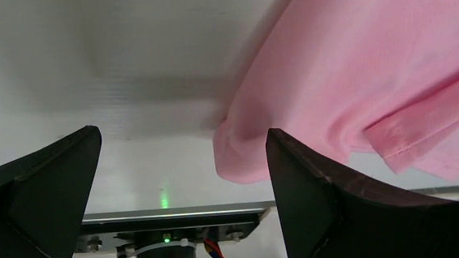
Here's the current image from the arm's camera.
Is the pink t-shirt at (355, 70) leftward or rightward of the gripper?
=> right
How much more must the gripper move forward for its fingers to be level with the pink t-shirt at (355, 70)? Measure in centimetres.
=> 2.5
